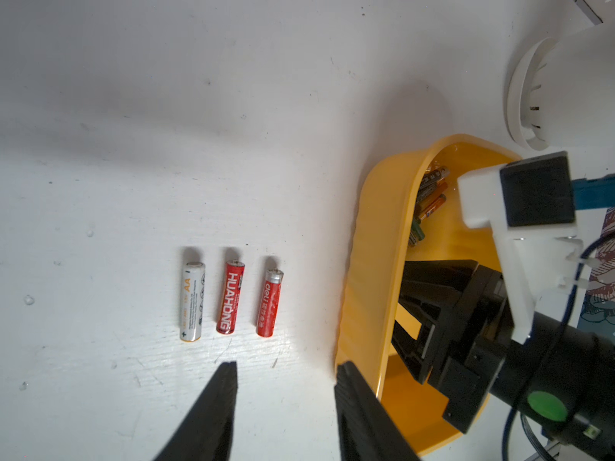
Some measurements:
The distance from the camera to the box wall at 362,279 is eight inches.
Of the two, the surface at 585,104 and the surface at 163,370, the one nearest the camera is the surface at 163,370.
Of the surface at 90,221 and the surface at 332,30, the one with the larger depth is the surface at 332,30.
